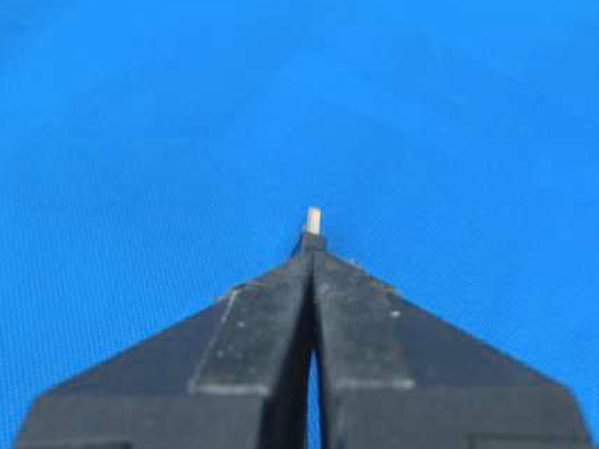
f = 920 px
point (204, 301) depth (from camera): 26.1 cm
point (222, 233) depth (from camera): 27.7 cm
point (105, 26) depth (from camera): 32.4 cm
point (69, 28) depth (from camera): 31.9 cm
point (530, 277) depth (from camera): 28.8 cm
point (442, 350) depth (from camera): 10.5 cm
